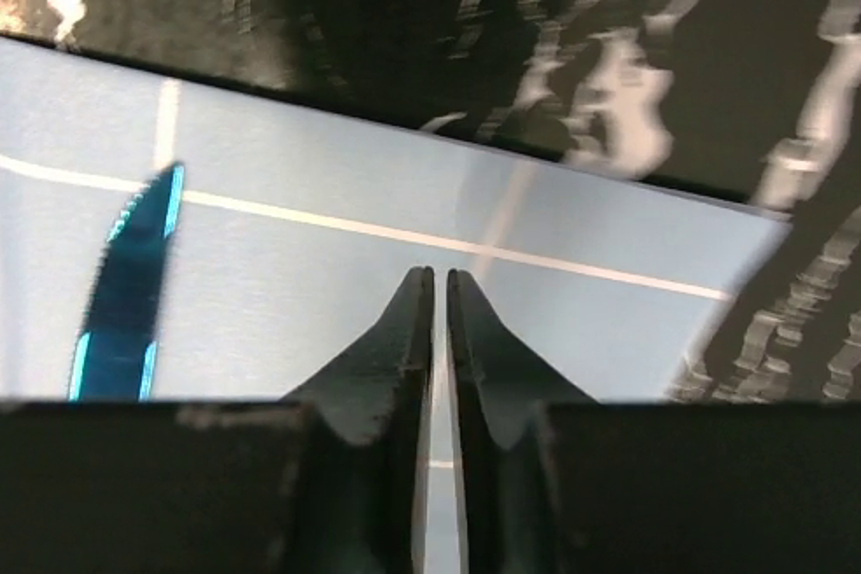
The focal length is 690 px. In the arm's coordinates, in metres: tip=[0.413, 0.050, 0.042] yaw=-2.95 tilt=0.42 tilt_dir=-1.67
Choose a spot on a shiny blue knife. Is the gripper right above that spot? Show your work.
Shiny blue knife: at (114, 354)
Where the gripper would land: (424, 221)
Offset right in the picture ≈ -0.085 m
Offset up in the picture ≈ -0.035 m
Picture right, in the arm's axes = (cos(yaw), sin(yaw)) = (cos(-2.95), sin(-2.95)) = (-0.982, -0.190)
Picture up, in the arm's axes = (-sin(yaw), cos(yaw)) = (0.190, -0.982)
Move = offset right × picture right + offset up × picture up = -0.085 × (-0.982, -0.190) + (-0.035) × (0.190, -0.982) = (0.077, 0.051) m
New position = tip + move = (0.413, 0.050) + (0.077, 0.051) = (0.490, 0.101) m
Distance to move = √(0.077² + 0.051²) = 0.092 m
Lined up (within 0.02 m)? 0.092 ≥ 0.02, so no
